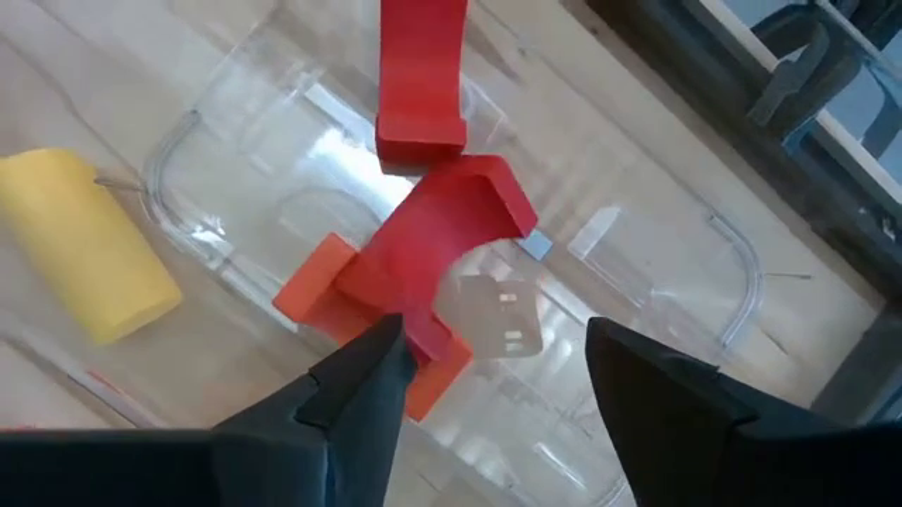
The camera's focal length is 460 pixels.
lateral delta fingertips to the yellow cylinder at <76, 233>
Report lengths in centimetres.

Lining my fingers up with the yellow cylinder at <76, 233> takes a sideways move of 13 centimetres left.

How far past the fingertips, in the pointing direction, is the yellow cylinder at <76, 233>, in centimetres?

Looking down the gripper's axis, the fingertips are behind the yellow cylinder at <76, 233> by 4 centimetres.

